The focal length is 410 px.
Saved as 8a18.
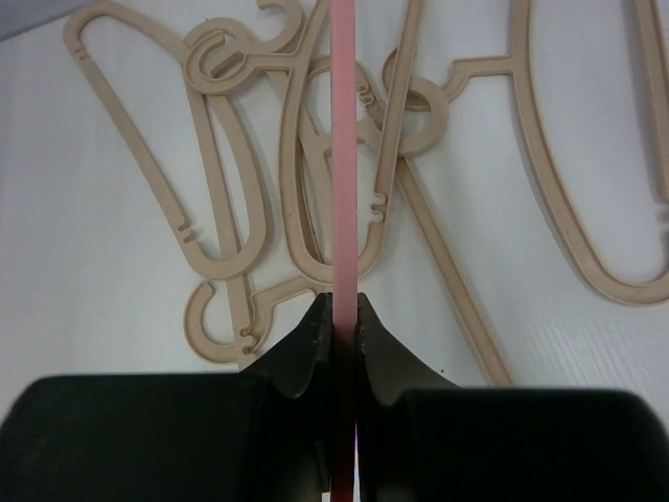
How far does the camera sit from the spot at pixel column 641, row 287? 28.4 centimetres
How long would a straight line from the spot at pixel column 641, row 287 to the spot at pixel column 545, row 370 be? 9.0 centimetres
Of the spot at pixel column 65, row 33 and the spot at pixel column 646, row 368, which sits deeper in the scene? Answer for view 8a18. The spot at pixel column 65, row 33
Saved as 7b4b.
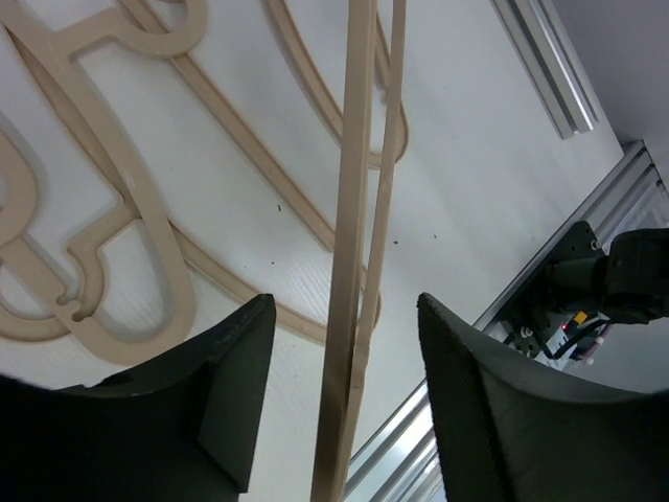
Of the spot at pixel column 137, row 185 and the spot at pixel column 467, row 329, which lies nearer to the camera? The spot at pixel column 467, row 329
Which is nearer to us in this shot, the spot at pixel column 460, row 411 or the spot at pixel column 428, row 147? The spot at pixel column 460, row 411
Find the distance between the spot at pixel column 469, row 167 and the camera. 45.8 centimetres
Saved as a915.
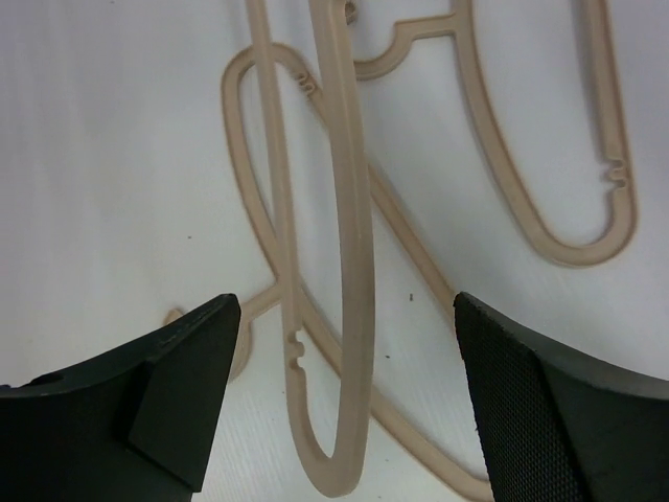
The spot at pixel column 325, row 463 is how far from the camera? 28.8 centimetres
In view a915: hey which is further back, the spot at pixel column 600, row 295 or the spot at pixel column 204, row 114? The spot at pixel column 204, row 114
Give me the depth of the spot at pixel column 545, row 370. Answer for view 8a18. 28.4 centimetres
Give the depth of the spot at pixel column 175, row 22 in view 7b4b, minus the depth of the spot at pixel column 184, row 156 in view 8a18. -8.1 centimetres
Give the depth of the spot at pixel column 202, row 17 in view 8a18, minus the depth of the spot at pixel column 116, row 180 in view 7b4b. 16.5 centimetres
